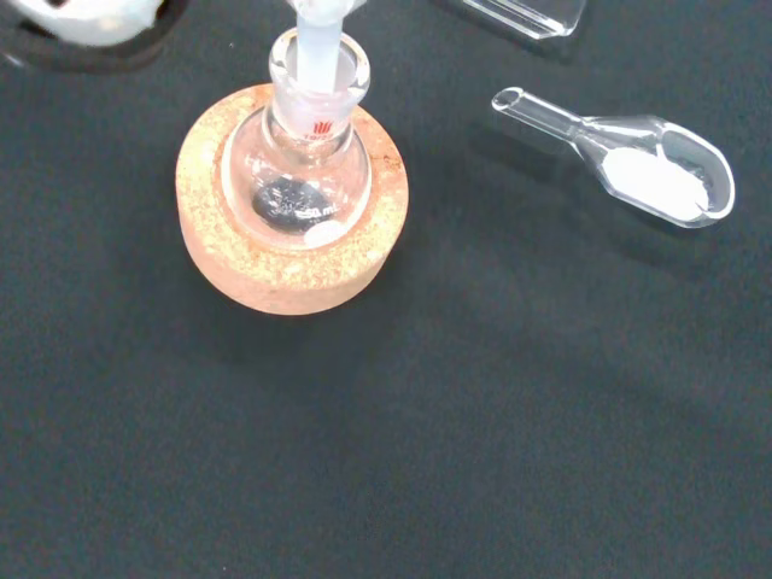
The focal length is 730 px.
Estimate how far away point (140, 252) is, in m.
0.261
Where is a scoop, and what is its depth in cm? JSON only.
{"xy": [653, 163], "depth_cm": 30.7}
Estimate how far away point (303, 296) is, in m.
0.246
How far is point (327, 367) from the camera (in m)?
0.262
